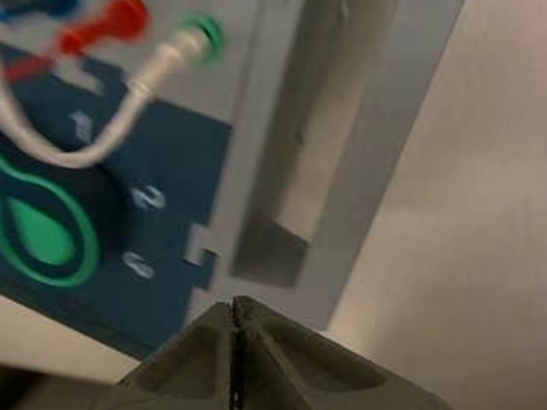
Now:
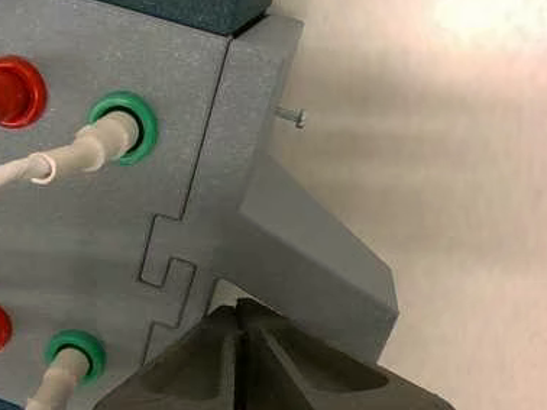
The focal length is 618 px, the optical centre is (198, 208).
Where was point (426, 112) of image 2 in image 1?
out of view
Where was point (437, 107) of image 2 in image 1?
out of view
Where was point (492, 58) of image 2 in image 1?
out of view
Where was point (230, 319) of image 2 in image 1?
on the gripper
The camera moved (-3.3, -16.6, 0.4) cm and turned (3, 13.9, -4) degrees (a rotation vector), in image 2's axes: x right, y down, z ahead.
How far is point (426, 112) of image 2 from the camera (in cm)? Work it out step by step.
Match in image 1: out of view, so can't triangulate
Depth by eye ≈ 18.7 cm
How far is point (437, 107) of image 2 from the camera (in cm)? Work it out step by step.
Match in image 1: out of view, so can't triangulate
Depth by eye ≈ 18.6 cm
